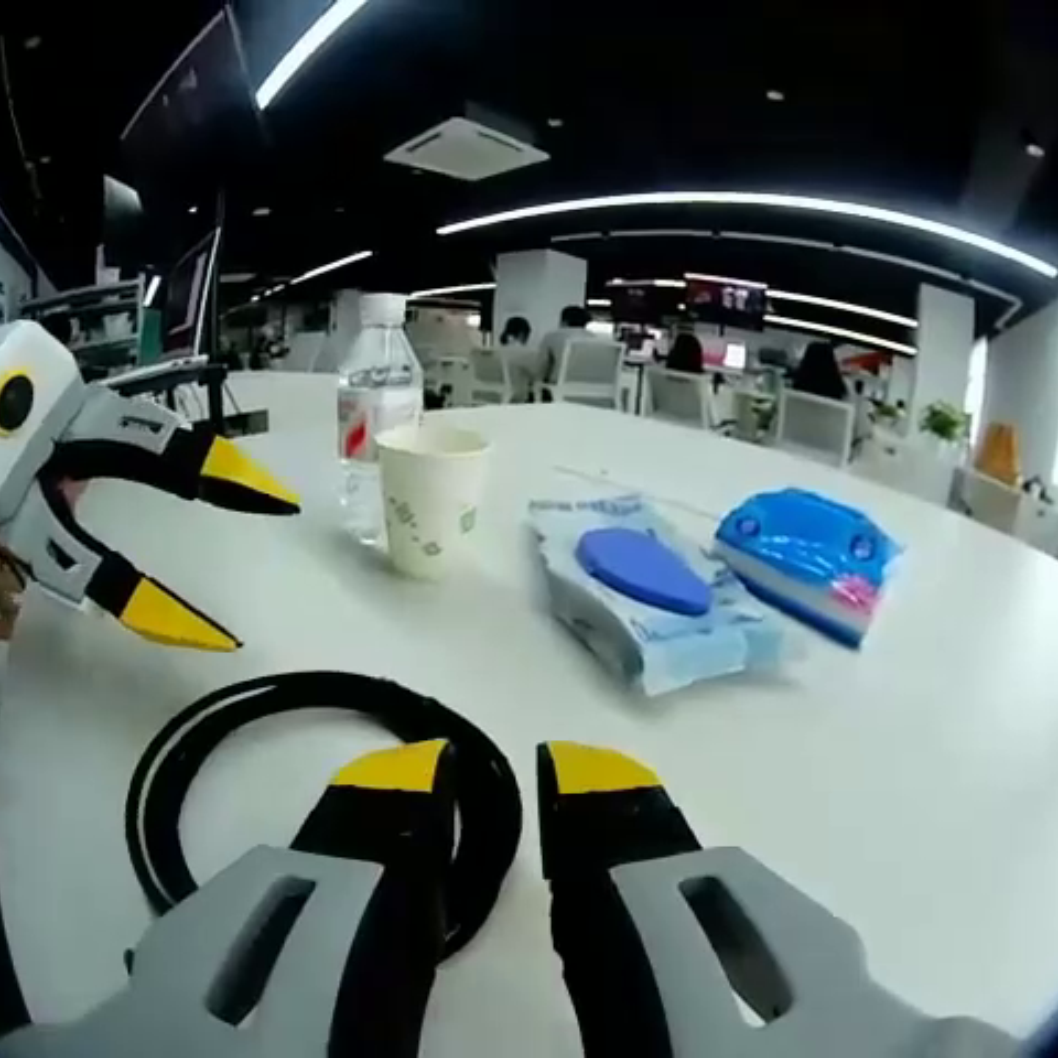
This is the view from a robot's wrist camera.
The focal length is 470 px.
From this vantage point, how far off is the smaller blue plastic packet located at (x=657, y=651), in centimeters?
Around 18.7 cm.
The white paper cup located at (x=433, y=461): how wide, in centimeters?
Maybe 5.8 cm.
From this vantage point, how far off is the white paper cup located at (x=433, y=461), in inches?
Approximately 10.0 in.
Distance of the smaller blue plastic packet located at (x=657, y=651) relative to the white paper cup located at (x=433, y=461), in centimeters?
I get 15.1 cm.
